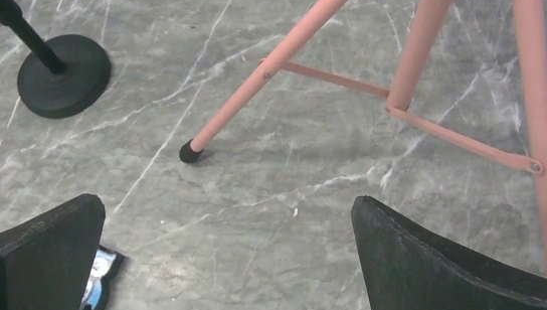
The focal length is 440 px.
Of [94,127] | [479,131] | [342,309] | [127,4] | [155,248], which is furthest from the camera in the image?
[127,4]

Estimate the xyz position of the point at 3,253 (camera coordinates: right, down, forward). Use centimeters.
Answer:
(-5.6, 2.0, 8.6)

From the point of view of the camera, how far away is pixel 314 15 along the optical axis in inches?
10.94

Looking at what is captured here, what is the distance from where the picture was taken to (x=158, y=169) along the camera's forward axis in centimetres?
44.4

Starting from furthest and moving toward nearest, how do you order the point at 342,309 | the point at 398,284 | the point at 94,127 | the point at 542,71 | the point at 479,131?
the point at 94,127, the point at 479,131, the point at 342,309, the point at 542,71, the point at 398,284

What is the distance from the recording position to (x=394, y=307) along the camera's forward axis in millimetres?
109

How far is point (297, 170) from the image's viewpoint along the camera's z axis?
435mm

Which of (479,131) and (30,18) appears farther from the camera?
(30,18)

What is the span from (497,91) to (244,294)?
32.2cm

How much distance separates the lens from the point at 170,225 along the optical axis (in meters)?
0.42

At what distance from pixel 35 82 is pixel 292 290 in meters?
0.36

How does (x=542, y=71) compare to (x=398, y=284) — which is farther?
(x=542, y=71)

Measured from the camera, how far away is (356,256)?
1.310 ft

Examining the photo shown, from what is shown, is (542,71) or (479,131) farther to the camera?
(479,131)

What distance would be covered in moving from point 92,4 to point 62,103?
0.15 m

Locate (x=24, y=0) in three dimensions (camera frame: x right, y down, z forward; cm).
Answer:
(-33.3, -20.7, 55.4)

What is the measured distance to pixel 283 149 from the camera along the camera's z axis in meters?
0.45

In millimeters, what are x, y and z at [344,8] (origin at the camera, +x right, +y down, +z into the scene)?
(82, -170, 510)

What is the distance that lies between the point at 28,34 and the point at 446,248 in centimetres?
45.3

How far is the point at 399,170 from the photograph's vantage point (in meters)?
0.43

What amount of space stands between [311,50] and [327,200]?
17.4cm

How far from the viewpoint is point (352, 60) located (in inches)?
18.97

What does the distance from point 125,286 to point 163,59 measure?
0.832 ft
